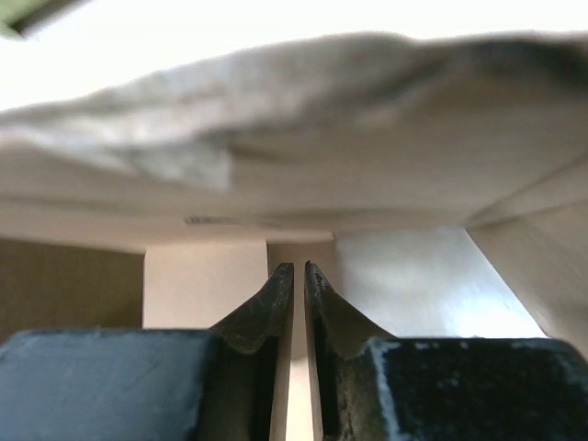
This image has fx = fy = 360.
At what distance from the camera does the point at (398, 245) appear?
A: 9.9 cm
B: 18.3 cm
Answer:
B
Could you estimate how far the point at (347, 307) is from the camera?
A: 9.5 cm
B: 1.1 cm
C: 4.7 cm
D: 2.3 cm
Answer:
A
i need the depth for the point at (231, 300)
A: 6.0 cm
B: 41.4 cm
C: 11.4 cm
D: 21.7 cm
Answer:
D
the depth at the point at (415, 330)?
A: 28.8 cm
B: 17.9 cm
Answer:
B
Taking the point at (414, 285) as the closer one, how much farther is the point at (187, 249)?
A: 6.6 cm
B: 4.4 cm
Answer:
B
